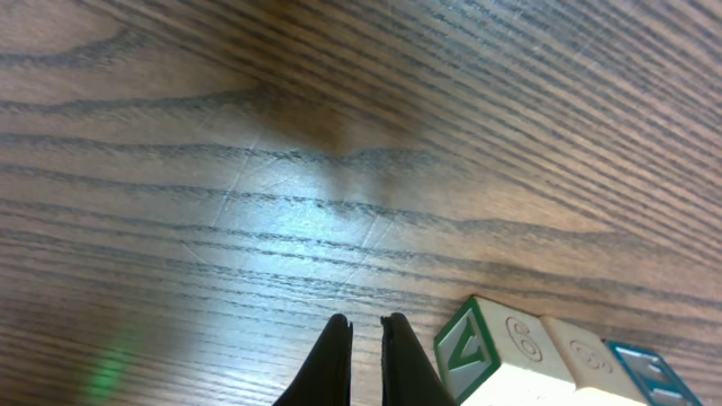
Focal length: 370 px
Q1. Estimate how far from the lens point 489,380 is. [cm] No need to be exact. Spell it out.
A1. Eleven centimetres

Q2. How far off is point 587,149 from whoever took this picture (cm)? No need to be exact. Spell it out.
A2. Ten centimetres

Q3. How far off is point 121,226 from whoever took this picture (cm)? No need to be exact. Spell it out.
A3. Eleven centimetres

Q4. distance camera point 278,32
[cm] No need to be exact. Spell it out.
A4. Nine centimetres

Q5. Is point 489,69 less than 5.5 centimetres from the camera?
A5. No

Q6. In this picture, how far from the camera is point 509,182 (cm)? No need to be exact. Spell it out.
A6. Eleven centimetres

